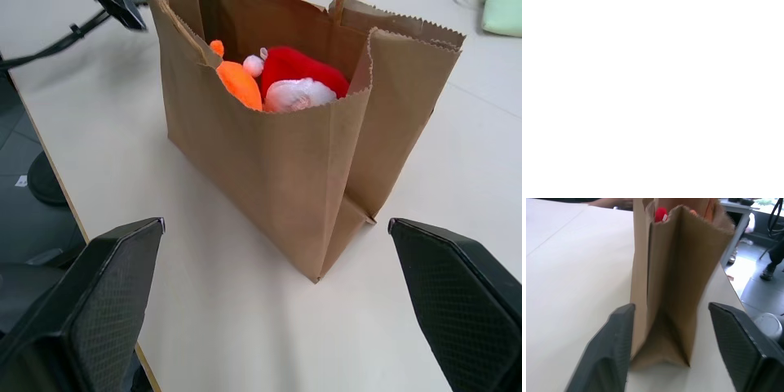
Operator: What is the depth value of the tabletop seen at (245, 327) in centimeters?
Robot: The depth is 21.1 cm.
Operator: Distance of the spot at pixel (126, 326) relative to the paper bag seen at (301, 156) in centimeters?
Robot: Straight line: 9.7 cm.
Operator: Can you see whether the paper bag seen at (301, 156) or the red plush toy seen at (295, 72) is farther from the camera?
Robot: The red plush toy is the more distant one.
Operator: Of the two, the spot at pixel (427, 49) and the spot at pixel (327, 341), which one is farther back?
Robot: Probably the spot at pixel (327, 341).
